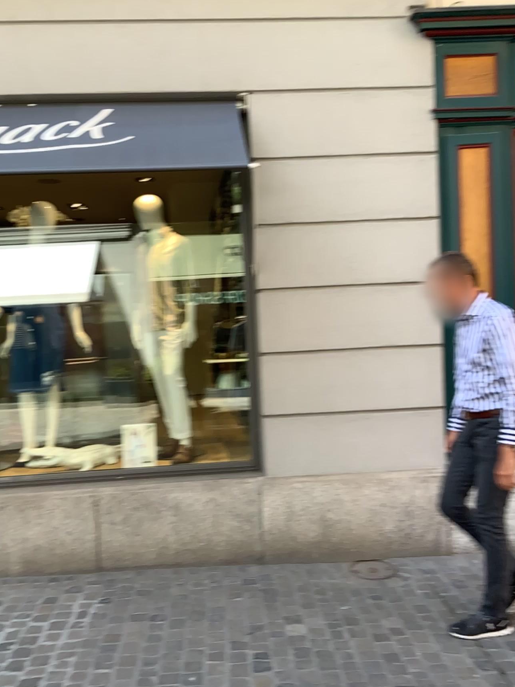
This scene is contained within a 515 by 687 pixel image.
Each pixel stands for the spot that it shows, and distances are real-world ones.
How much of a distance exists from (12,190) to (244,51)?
2.04 m

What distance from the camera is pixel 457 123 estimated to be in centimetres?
412

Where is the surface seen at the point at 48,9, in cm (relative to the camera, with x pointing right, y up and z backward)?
(-125, 200, -390)

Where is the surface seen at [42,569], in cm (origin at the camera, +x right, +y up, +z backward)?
(-134, -141, -398)

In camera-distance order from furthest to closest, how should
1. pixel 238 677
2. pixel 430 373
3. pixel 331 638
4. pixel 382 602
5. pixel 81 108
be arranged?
pixel 430 373, pixel 81 108, pixel 382 602, pixel 331 638, pixel 238 677

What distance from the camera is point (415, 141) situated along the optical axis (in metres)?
4.10

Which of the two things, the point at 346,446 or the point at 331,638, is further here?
the point at 346,446

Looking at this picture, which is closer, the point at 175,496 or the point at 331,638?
the point at 331,638

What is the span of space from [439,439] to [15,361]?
293 centimetres

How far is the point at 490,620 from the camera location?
314 centimetres

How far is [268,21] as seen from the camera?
13.1 ft

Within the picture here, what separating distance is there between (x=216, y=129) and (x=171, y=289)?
122cm

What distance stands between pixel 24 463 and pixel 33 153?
2.13 m

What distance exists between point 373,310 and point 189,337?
1.26 meters

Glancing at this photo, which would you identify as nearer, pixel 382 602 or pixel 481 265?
pixel 382 602

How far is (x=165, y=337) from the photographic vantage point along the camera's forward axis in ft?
14.8

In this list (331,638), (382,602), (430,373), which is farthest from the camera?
(430,373)

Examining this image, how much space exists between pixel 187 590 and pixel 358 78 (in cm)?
328

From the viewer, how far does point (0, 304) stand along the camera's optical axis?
15.0ft

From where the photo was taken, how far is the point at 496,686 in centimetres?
270

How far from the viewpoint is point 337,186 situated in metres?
4.08

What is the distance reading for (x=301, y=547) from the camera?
412cm

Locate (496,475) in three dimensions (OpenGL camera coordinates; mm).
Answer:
(1124, -622, -3014)
